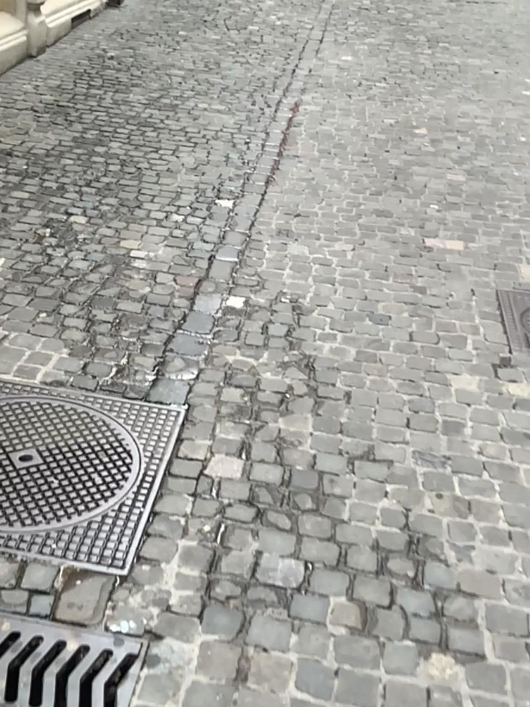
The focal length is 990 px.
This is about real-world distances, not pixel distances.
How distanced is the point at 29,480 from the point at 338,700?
1.06 metres

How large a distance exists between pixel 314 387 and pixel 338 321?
51 cm

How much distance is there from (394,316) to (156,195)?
1.49 metres

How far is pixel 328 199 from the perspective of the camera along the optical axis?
4.94m

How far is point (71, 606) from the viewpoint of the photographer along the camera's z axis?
7.69 ft

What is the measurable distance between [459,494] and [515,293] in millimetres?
1502

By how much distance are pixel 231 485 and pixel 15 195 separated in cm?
232

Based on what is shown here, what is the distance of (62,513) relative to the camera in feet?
8.65

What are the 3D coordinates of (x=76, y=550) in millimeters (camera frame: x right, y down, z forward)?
(-476, 495, 2512)

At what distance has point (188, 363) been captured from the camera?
3.43 m

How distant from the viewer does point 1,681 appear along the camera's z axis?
2137mm

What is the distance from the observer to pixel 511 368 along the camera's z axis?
3.59 m

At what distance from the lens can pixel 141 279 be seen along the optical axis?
3.96 metres

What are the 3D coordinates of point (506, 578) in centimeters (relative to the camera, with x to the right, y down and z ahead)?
(61, 57, 259)

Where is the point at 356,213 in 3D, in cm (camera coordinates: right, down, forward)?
(44, -68, 481)

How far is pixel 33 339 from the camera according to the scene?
3.45m

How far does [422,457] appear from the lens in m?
3.04
